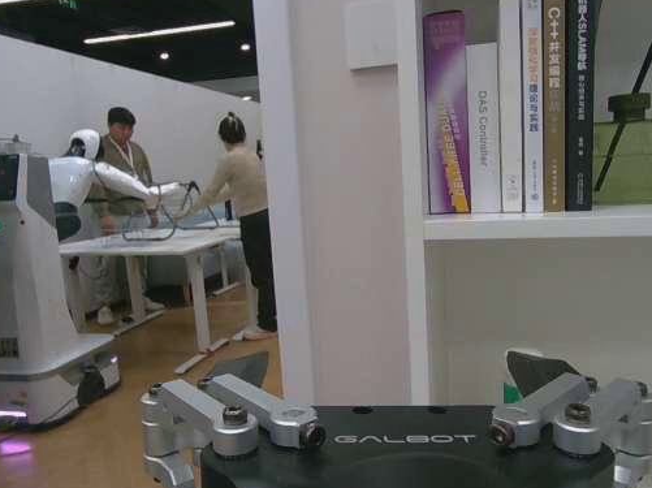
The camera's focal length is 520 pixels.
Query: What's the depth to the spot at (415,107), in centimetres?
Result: 47.3
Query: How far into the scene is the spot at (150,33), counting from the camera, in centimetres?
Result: 625.1
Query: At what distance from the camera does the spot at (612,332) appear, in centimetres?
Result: 67.4
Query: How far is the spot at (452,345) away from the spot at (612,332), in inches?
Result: 8.6
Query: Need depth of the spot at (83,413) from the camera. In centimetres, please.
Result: 260.8
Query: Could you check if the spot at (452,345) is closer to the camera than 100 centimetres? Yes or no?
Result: yes
